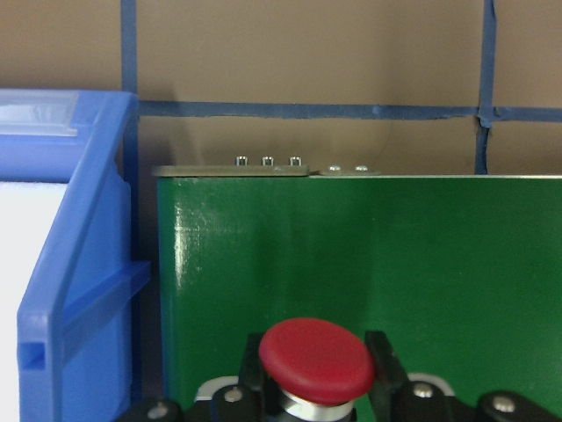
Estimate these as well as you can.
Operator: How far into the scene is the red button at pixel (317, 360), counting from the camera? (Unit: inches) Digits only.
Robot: 5.1
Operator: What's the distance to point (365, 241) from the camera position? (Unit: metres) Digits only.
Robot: 0.212
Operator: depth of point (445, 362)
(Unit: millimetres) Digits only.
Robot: 220
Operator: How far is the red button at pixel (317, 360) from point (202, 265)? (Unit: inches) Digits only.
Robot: 3.8
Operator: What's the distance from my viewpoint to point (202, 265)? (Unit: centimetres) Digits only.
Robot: 20.7
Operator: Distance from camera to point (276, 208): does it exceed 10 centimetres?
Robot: Yep
